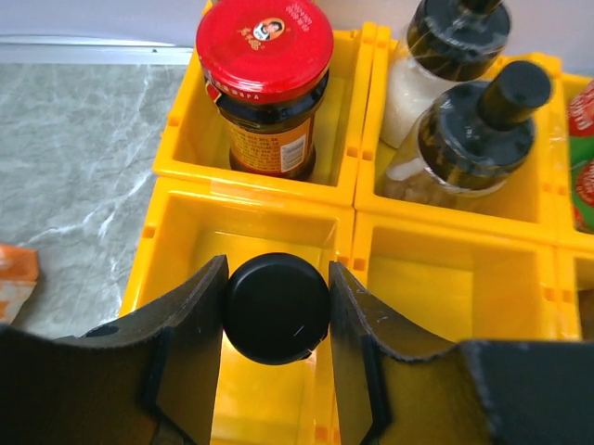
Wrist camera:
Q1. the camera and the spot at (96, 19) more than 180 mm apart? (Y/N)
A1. Y

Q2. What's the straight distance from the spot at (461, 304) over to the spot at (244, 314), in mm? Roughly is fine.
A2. 211

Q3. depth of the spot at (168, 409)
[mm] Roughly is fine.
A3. 74

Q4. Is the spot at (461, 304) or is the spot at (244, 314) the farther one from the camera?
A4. spot at (461, 304)

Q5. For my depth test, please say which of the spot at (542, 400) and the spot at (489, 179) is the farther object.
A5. spot at (489, 179)

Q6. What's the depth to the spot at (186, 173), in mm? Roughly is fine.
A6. 211

